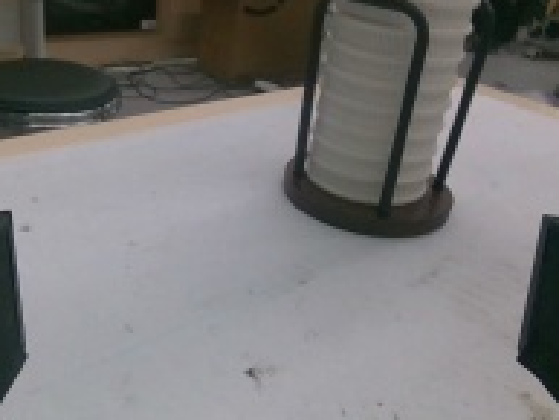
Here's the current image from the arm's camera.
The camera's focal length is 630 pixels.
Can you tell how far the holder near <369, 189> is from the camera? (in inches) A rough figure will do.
About 15 in.
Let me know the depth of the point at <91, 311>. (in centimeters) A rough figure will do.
About 27 cm.
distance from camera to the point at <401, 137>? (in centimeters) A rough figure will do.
About 35 cm.
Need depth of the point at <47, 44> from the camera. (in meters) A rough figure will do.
About 2.57 m.
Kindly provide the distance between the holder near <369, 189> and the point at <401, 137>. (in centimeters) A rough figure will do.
About 4 cm.
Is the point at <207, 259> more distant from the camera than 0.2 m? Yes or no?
Yes.
